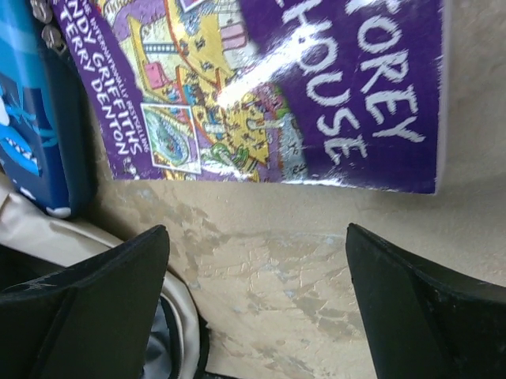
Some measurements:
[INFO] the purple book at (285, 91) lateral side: right
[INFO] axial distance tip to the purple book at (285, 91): 3.4 cm
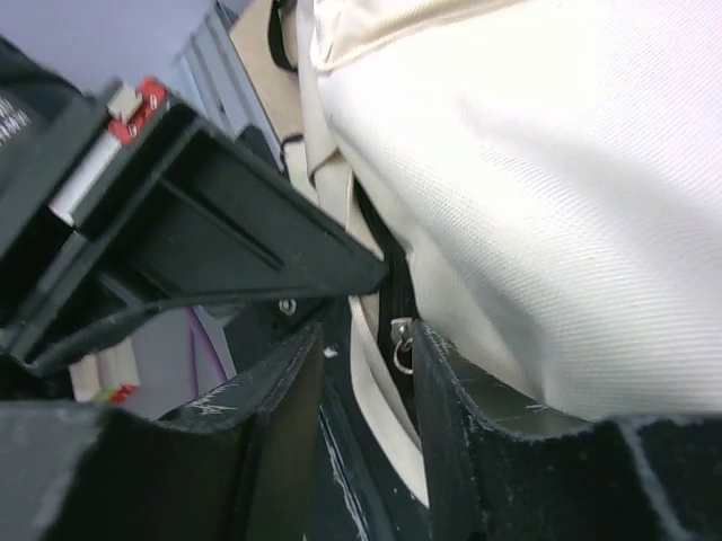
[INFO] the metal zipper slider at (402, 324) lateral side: right
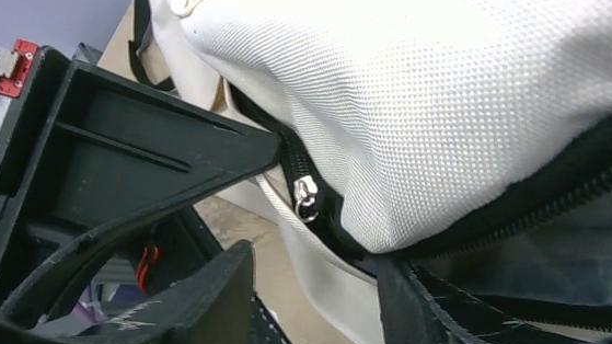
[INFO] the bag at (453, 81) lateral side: right
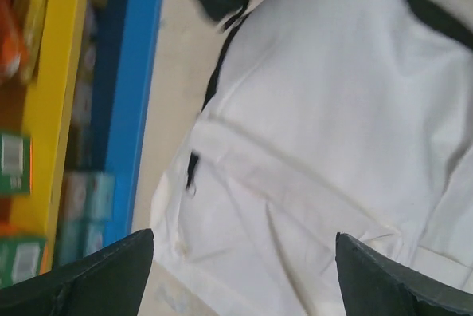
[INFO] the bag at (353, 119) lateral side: right
